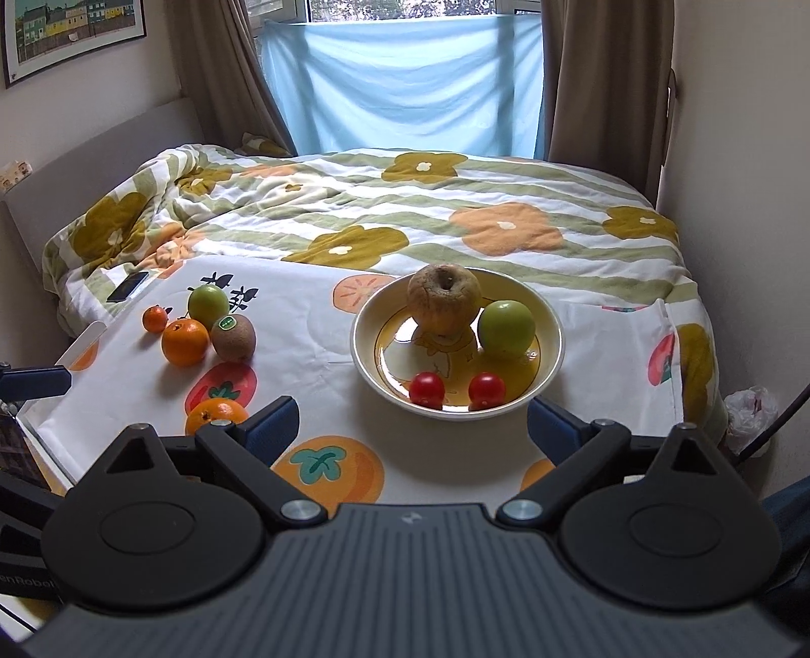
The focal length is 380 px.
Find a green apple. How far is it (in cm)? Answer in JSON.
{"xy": [504, 323], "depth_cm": 32.7}
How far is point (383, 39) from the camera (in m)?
1.32
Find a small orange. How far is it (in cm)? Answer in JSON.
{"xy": [184, 341], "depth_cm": 35.4}
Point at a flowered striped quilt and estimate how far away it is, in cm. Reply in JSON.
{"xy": [572, 232], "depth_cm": 88.6}
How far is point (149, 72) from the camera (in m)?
1.19
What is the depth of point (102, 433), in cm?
29.6
